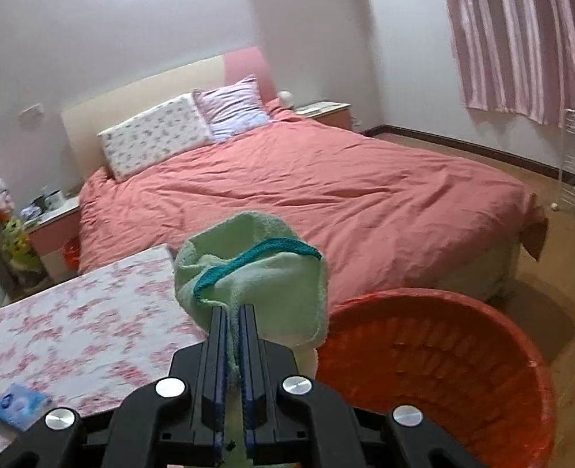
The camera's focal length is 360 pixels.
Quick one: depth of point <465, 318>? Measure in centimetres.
Roughly 32.9 centimetres
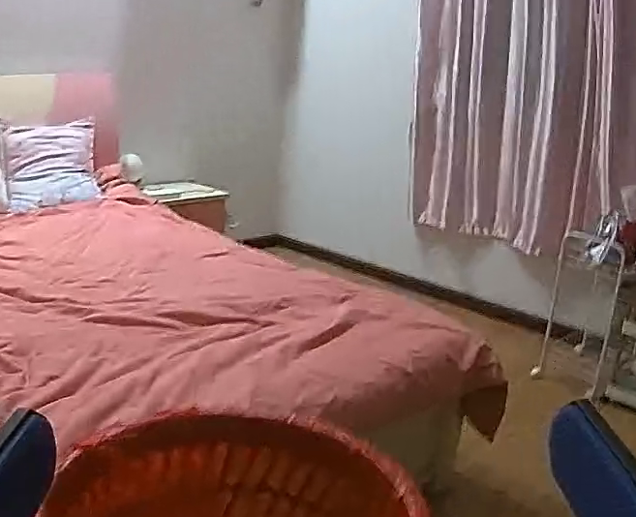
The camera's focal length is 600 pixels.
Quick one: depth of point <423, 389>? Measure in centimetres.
Roughly 116.9 centimetres
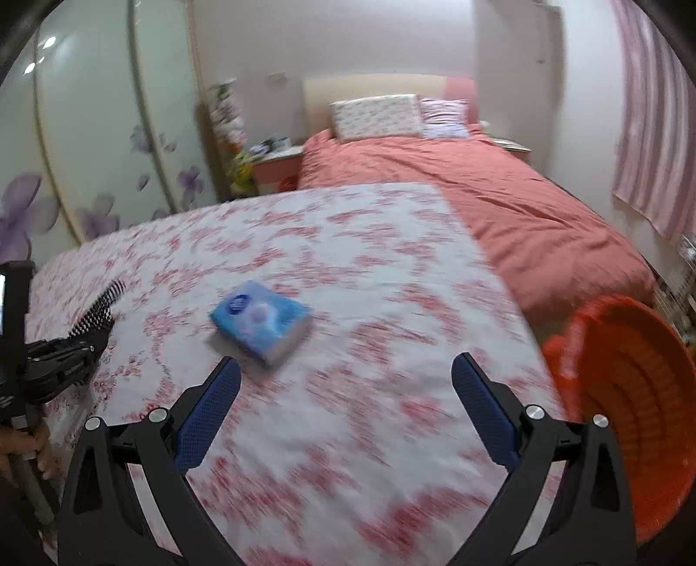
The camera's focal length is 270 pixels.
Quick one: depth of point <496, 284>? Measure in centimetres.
Roughly 22.6 centimetres
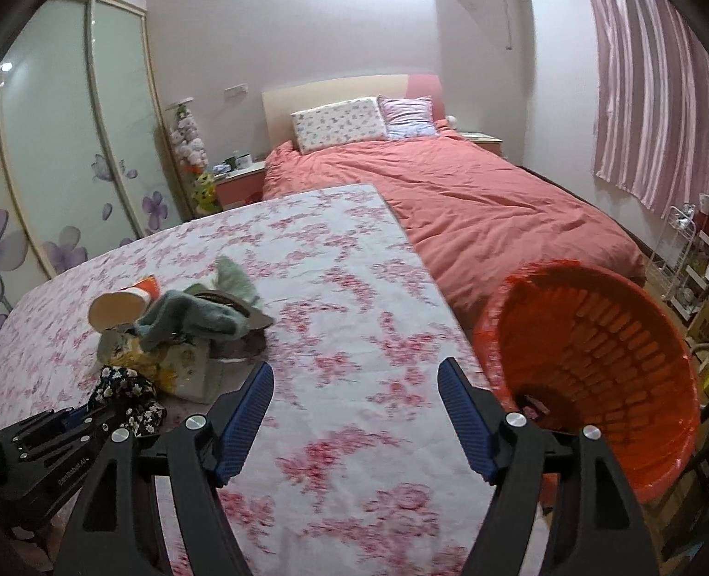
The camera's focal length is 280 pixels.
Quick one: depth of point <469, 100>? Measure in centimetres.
Roughly 207.7 centimetres
